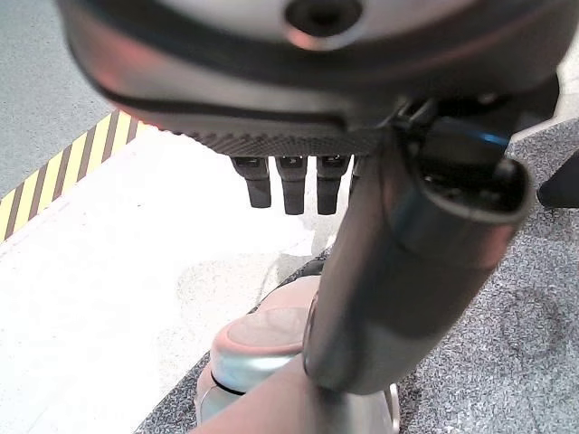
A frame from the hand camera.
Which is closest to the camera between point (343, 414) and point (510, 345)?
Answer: point (343, 414)
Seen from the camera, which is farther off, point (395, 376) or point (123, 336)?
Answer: point (123, 336)
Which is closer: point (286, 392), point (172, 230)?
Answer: point (286, 392)
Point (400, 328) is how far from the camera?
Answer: roughly 6.9 cm
